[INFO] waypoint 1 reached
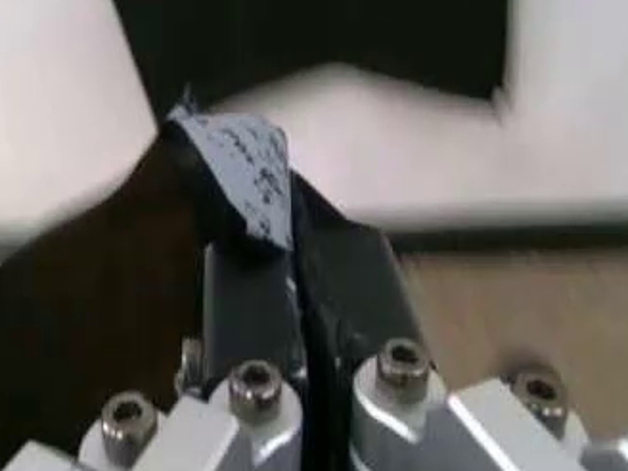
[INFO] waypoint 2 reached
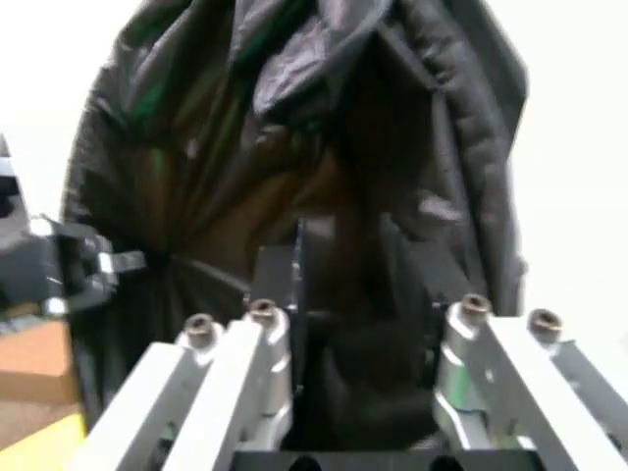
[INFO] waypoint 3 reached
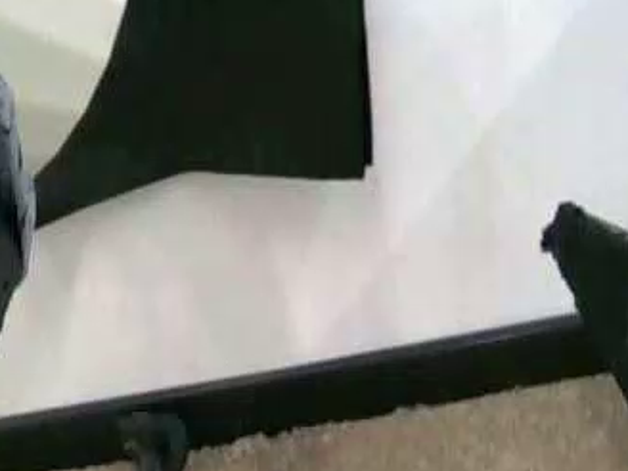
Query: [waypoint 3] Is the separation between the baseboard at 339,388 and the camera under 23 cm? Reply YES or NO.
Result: NO
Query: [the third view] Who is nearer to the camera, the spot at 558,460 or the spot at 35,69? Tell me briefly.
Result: the spot at 35,69
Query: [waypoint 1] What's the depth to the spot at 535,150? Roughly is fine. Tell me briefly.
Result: Roughly 61 cm from the viewpoint.
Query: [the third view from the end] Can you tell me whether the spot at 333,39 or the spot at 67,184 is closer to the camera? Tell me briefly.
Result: It looks like the spot at 333,39 is nearer.
